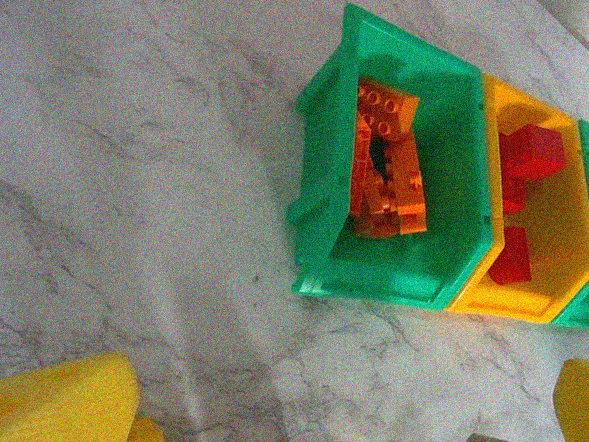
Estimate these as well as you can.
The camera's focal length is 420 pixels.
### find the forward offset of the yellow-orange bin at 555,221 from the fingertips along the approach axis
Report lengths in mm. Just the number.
262

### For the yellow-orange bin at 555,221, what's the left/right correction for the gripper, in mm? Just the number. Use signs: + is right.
183

